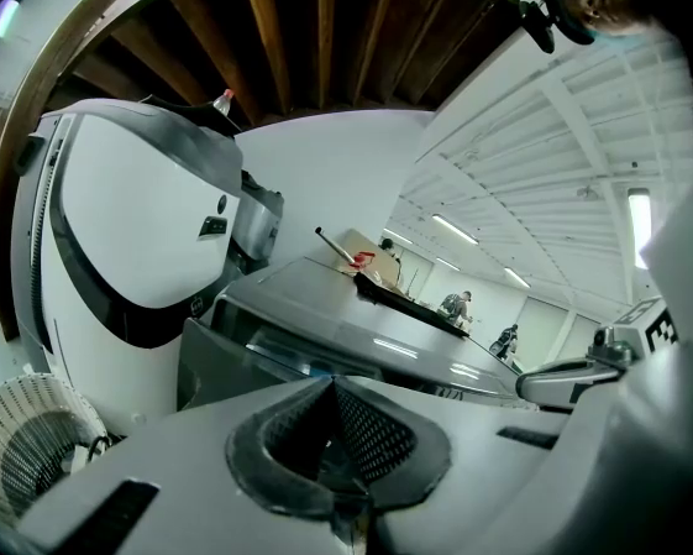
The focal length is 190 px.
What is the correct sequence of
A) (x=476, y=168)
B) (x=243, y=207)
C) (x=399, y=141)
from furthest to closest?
1. (x=476, y=168)
2. (x=399, y=141)
3. (x=243, y=207)

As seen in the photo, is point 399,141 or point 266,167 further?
point 399,141

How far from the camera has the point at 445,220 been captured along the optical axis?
3620mm

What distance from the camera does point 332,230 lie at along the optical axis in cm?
152.9

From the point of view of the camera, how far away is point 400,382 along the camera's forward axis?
0.498 ft

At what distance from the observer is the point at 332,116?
1.27 metres

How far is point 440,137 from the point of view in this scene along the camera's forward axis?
1608 mm

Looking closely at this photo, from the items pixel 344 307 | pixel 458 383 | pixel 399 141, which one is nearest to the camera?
pixel 458 383

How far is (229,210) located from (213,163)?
0.581ft

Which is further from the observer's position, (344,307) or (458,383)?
(344,307)

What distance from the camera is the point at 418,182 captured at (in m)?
2.86

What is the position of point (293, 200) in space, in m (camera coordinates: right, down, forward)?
(-0.418, -0.620, 1.404)

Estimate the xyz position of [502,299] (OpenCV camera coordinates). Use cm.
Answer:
(481.0, 63.6, 488.8)

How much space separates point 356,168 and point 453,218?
9.686 feet

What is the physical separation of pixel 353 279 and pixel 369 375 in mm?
474

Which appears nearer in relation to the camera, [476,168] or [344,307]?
[344,307]

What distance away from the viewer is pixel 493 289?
16.937 feet

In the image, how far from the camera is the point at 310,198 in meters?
1.43

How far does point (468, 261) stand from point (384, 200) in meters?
5.15

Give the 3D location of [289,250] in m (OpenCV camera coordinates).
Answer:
(-0.470, -0.229, 1.497)

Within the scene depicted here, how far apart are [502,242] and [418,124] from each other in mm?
3386

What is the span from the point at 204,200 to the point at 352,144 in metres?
1.43

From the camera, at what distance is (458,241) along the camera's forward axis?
441.0cm
